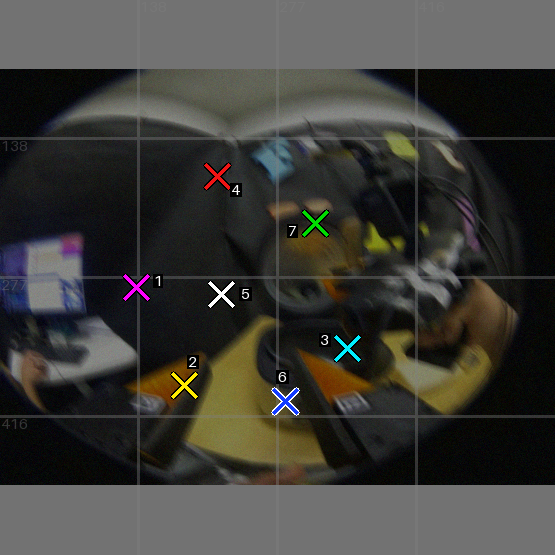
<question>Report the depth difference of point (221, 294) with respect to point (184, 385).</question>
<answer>The depth gap between point (184, 385) and the farther point (221, 294) is 84.1 centimeters.</answer>
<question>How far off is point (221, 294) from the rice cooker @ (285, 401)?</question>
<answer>Between the rice cooker @ (285, 401) and point (221, 294), the distance is 80.1 centimeters.</answer>
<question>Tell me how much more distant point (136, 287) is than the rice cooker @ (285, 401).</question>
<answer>The depth gap between the rice cooker @ (285, 401) and the farther point (136, 287) is 44.0 centimeters.</answer>
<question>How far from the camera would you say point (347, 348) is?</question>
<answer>The z-distance from the camera to point (347, 348) is 31.3 centimeters.</answer>
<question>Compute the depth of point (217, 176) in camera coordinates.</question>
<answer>The camera is separated from point (217, 176) by 89.9 centimeters.</answer>
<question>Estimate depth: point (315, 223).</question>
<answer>From where the picture was taken, point (315, 223) is about 31.5 centimeters away.</answer>
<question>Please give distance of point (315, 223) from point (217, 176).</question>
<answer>A string stretched from point (315, 223) to point (217, 176) would measure 91.9 centimeters.</answer>
